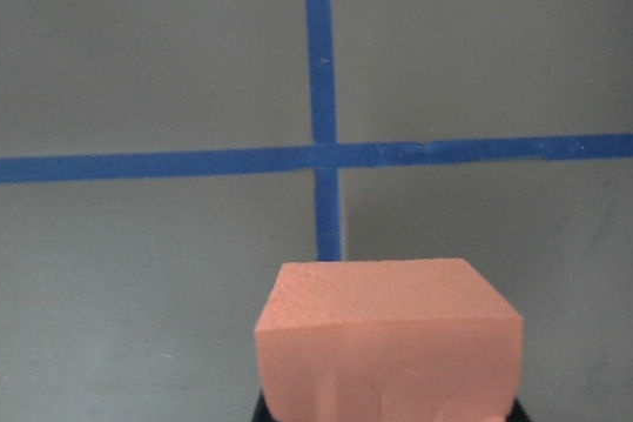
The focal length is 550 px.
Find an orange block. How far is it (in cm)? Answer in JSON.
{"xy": [390, 359], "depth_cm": 12.6}
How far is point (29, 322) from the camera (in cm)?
22.3
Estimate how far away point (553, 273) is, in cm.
22.7
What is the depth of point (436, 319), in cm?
12.6
